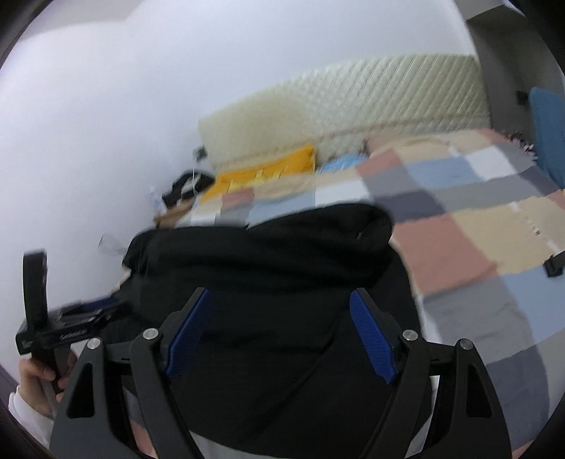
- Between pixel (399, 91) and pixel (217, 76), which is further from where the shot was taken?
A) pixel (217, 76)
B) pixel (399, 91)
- A) pixel (217, 76)
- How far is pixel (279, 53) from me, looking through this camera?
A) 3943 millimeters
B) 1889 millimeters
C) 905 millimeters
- C) 905 millimeters
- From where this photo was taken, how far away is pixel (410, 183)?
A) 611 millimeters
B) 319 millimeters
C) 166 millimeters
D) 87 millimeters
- A) 611 millimeters
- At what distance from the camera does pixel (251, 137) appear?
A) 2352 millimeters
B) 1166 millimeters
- B) 1166 millimeters
